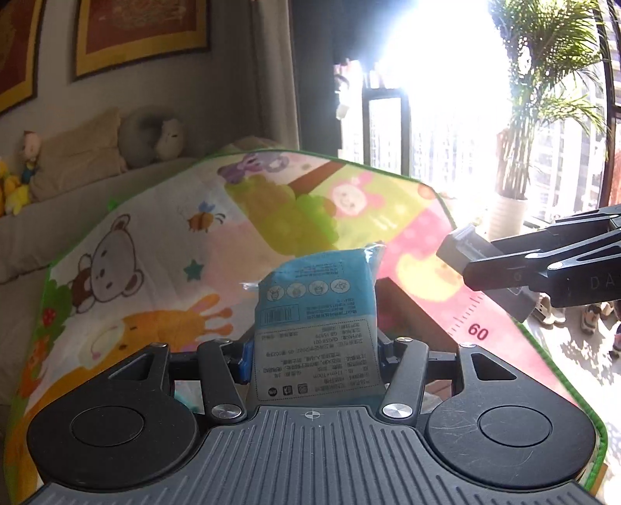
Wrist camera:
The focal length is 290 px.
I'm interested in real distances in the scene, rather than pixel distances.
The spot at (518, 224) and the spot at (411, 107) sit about 1.65 m from each other.
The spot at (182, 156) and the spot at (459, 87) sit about 1.96 m from each other.
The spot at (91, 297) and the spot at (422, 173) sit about 2.87 m from each other.
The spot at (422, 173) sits 2.69 m from the camera.
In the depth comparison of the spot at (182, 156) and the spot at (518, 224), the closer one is the spot at (182, 156).
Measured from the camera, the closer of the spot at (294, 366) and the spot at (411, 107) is the spot at (294, 366).
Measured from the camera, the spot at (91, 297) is 0.55 m away.
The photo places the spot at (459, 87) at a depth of 1.71 m.
